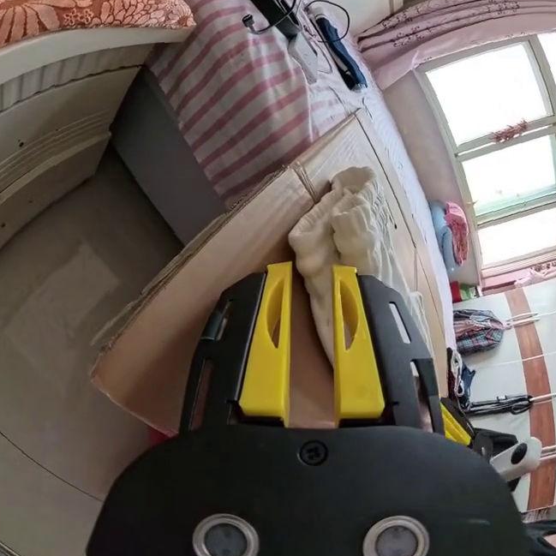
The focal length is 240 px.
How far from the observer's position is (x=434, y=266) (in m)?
1.759

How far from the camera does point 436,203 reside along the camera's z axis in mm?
2833

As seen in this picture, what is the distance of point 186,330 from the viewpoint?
186 millimetres

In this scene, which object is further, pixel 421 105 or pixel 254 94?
pixel 421 105

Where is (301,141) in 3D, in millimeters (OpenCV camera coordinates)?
(47, -291, 466)

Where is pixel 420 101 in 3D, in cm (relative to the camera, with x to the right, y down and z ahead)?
(179.1, -228.6, 224.7)

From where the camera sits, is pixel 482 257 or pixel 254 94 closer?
pixel 254 94

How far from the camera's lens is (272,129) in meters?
0.452

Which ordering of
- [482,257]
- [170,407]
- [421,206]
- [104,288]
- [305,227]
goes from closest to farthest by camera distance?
[170,407]
[305,227]
[104,288]
[421,206]
[482,257]

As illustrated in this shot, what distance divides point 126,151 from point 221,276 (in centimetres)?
96.6

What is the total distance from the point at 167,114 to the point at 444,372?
169.9 centimetres

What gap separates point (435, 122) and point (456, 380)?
122.23 inches

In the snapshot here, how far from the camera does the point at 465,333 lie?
271.3cm

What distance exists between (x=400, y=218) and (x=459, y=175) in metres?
3.043

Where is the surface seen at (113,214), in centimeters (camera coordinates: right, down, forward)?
(-67.8, -24.6, 84.6)

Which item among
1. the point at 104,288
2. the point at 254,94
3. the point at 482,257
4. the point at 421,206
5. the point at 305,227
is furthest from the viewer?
the point at 482,257

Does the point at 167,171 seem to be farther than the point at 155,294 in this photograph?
Yes

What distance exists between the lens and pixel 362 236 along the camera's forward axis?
0.261 metres

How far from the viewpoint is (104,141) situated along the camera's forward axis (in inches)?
23.32

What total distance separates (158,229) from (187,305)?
957mm

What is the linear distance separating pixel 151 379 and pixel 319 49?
117.5 cm

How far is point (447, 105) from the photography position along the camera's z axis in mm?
2269

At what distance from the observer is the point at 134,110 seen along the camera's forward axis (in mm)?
630
